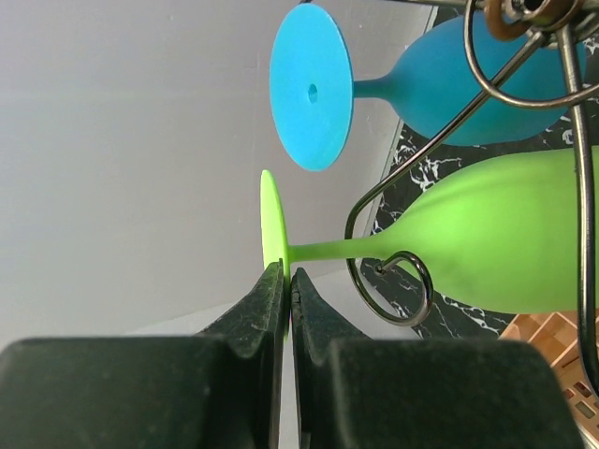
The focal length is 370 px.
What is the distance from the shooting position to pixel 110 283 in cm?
55.1

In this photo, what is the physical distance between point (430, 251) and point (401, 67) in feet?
0.337

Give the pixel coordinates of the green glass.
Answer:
(487, 235)

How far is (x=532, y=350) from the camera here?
0.033 meters

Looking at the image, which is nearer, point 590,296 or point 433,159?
point 590,296

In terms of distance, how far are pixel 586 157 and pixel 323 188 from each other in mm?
536

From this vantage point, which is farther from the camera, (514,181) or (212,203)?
(212,203)

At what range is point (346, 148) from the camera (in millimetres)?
599

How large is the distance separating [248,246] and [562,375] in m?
0.455

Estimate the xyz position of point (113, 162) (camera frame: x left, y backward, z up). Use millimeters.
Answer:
(225, -458, 81)

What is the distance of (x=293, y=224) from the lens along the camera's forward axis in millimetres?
651

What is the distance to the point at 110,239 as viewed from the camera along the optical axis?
1.681 ft

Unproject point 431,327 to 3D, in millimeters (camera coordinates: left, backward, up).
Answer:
(-229, -601, -166)

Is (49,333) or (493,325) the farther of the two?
(49,333)

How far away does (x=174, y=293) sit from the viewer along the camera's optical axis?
2.027 feet

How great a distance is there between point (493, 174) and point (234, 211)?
461 millimetres

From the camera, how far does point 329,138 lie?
0.168 metres

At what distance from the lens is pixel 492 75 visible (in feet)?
0.627
